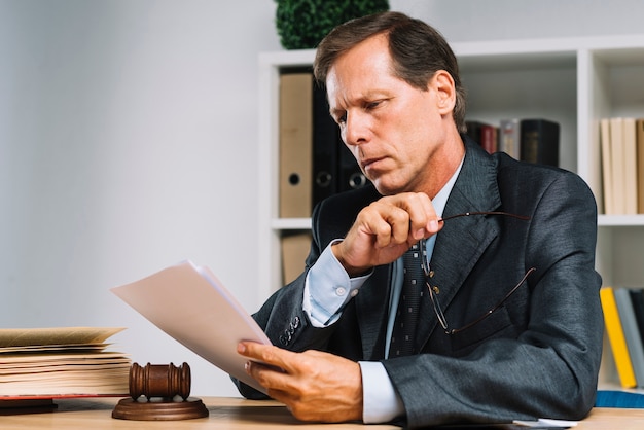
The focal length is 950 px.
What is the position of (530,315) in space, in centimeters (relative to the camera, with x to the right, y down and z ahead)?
(31, 15, 141)

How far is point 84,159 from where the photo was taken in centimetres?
333

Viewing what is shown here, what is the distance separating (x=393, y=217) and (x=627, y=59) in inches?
59.7

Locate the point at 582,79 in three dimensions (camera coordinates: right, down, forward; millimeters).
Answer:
(681, -353, 2492)

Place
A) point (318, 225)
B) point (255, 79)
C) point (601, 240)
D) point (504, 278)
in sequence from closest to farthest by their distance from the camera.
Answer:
point (504, 278) < point (318, 225) < point (601, 240) < point (255, 79)

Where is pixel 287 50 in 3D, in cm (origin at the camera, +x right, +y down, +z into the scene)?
(-10, -47, 274)

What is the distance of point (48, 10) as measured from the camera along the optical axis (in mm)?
3396

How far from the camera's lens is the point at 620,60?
2.63 metres

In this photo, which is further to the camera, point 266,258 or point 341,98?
point 266,258

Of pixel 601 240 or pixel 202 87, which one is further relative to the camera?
pixel 202 87

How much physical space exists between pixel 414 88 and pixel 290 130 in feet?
3.25

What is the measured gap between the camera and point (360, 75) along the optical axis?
169 cm

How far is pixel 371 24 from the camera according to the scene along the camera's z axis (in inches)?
69.8

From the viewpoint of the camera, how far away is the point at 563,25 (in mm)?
2838

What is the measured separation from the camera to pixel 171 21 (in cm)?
328

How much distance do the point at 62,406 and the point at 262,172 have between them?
1.32m

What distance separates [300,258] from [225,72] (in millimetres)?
838

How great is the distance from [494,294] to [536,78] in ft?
4.84

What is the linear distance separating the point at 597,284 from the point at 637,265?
1.43 m

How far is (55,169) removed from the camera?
336cm

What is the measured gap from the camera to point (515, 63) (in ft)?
8.91

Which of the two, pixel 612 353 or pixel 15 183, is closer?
pixel 612 353

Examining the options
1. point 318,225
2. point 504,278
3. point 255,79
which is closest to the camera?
point 504,278
